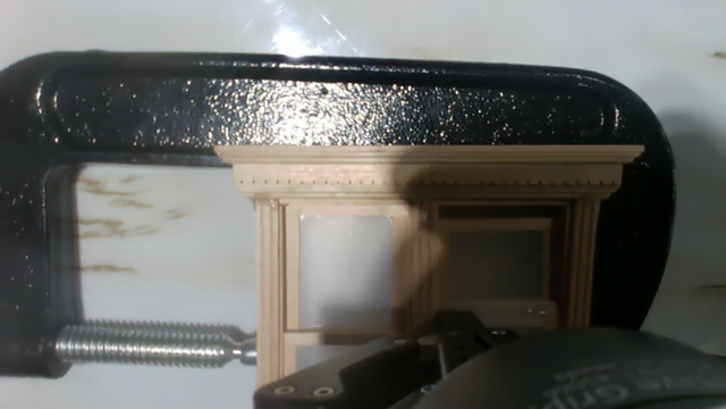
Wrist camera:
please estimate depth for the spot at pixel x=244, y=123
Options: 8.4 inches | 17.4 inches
8.4 inches
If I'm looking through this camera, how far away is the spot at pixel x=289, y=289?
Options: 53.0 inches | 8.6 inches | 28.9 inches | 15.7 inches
8.6 inches
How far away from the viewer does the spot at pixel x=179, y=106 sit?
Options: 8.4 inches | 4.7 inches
8.4 inches
